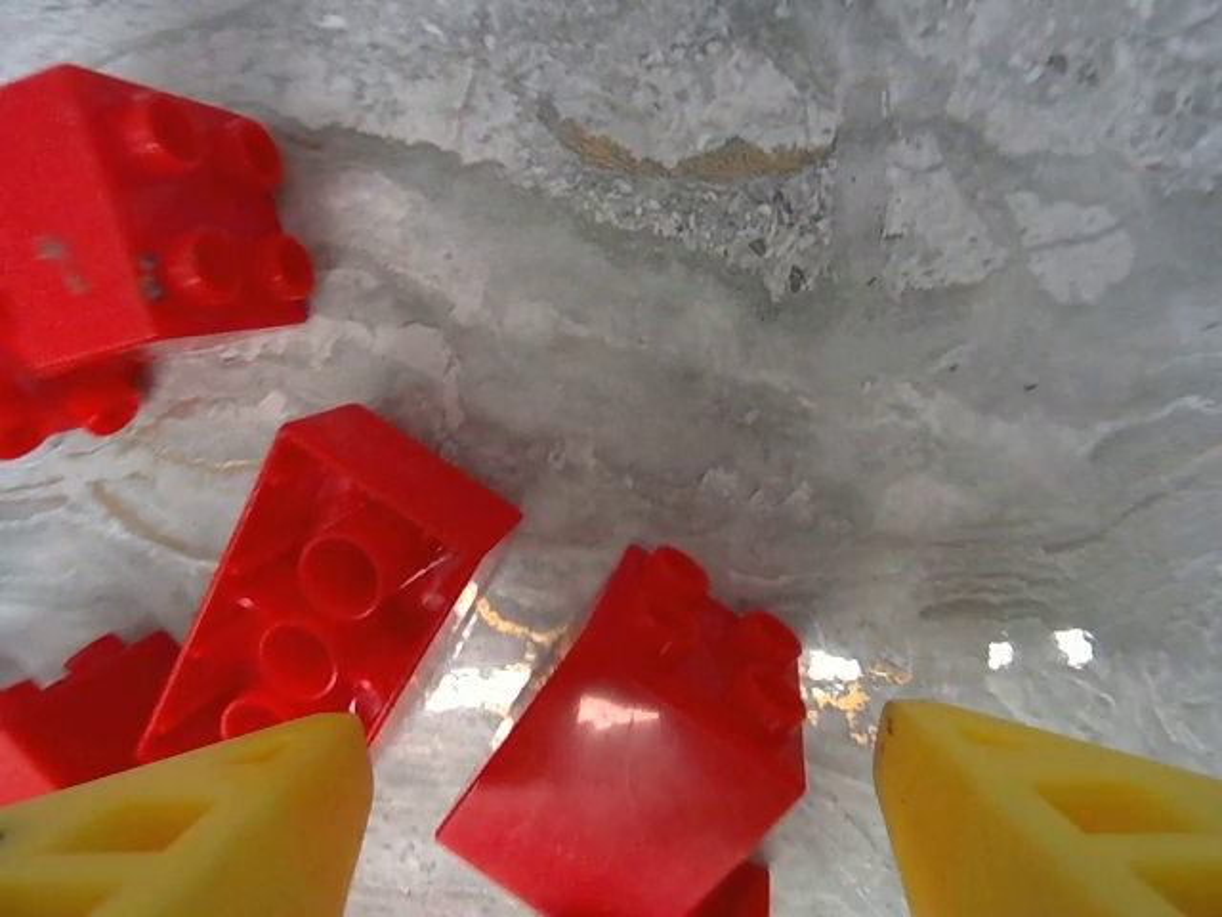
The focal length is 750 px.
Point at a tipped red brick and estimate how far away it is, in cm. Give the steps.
Pixel: (640, 765)
Edge pixels: (542, 686), (764, 835)
Size in pixels = √((764 - 542)² + (835 - 686)²) = 267 px
Actual size ≈ 3.1 cm
Distance = focal length × actual size / size in pixels = 750 × 3.1 / 267 = 8.7 cm
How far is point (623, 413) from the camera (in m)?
0.111
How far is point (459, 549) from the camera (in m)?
0.097
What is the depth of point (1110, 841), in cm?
5.9
